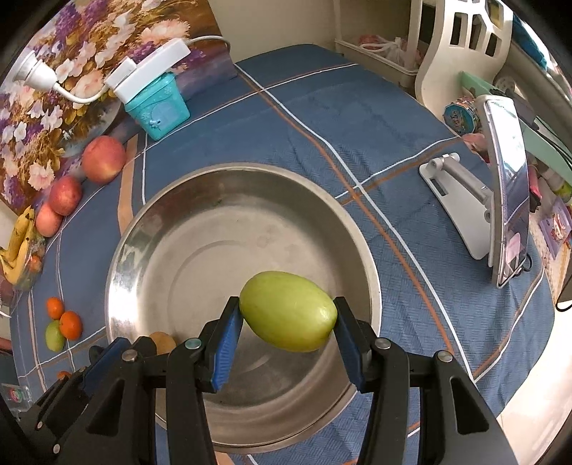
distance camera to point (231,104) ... 10.4 inches
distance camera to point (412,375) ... 2.4 inches
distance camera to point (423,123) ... 8.1 inches
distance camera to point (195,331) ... 6.6 inches
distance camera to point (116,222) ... 8.4 inches
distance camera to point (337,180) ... 7.4 inches
